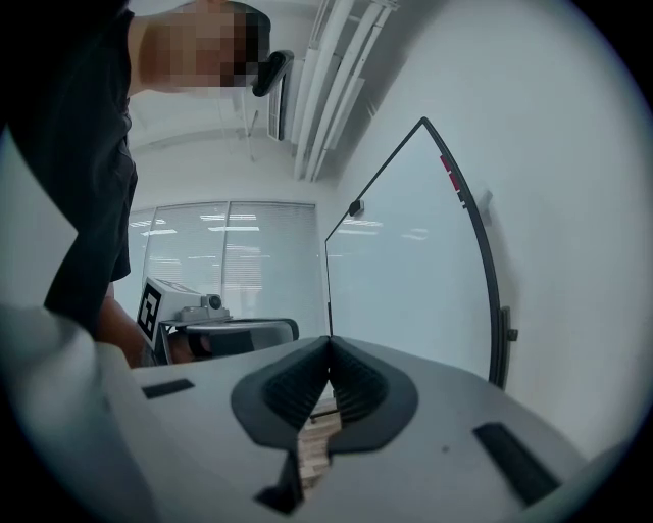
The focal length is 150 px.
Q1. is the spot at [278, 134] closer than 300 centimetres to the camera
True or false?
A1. True

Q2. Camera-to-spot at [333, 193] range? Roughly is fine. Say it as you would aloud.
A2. Two hundred six centimetres

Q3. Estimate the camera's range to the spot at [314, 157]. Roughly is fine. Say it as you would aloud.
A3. One hundred sixty-five centimetres

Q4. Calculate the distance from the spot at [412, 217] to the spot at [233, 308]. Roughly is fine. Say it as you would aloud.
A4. One hundred seventy-four centimetres

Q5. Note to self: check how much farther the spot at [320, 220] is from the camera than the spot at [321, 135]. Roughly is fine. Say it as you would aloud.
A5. Fifty-six centimetres

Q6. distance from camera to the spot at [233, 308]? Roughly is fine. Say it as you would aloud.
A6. One hundred forty-four centimetres

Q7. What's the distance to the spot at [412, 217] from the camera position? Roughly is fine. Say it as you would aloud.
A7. Forty-six centimetres

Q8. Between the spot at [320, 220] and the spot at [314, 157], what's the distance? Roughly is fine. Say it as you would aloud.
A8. Seventy-seven centimetres

